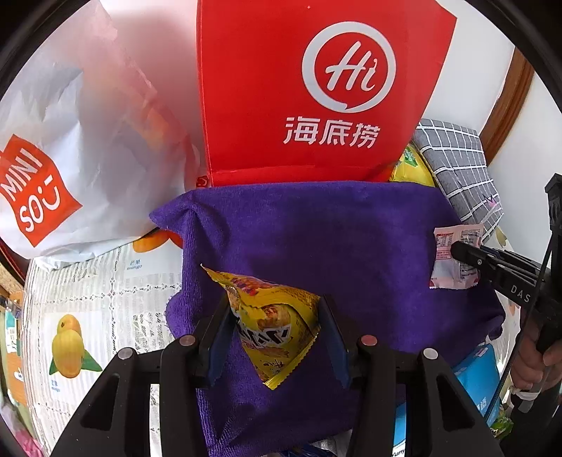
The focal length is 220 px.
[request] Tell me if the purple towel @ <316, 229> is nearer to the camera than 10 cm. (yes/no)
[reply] no
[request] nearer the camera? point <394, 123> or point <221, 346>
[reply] point <221, 346>
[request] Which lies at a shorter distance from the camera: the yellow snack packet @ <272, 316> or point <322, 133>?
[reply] the yellow snack packet @ <272, 316>
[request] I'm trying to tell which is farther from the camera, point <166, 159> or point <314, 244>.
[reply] point <314, 244>
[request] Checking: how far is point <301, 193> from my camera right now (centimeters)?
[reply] 20.6 cm
